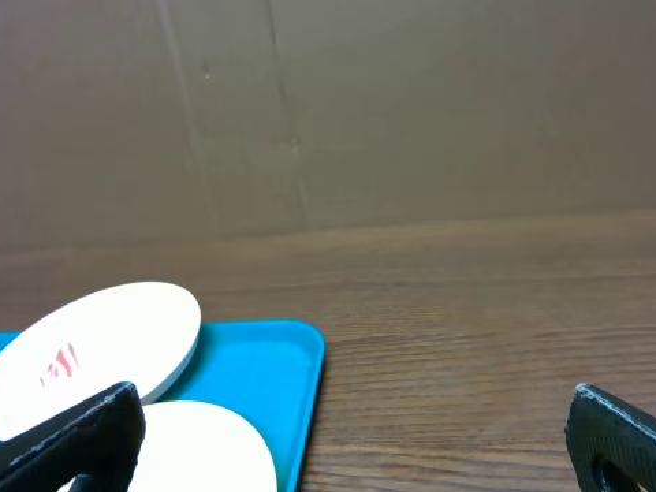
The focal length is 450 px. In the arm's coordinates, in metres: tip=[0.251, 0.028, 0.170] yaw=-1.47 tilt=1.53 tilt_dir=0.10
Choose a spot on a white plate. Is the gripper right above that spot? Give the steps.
White plate: pixel (82, 357)
Where the gripper would land: below the image
Gap right in the image ≈ -0.278 m
Gap up in the image ≈ 0.251 m
Image right, in the arm's axes = (cos(yaw), sin(yaw)) = (cos(-1.47), sin(-1.47)) = (0.101, -0.995)
Image up, in the arm's axes = (-sin(yaw), cos(yaw)) = (0.995, 0.101)
Move = gap right × image right + gap up × image up = -0.278 × (0.101, -0.995) + 0.251 × (0.995, 0.101) = (0.222, 0.302) m
Goal = tip + move = (0.251, 0.028) + (0.222, 0.302) = (0.473, 0.330) m
Distance to move = √(0.222² + 0.302²) = 0.375 m
Lined up (within 0.02 m)? 0.375 ≥ 0.02, so no
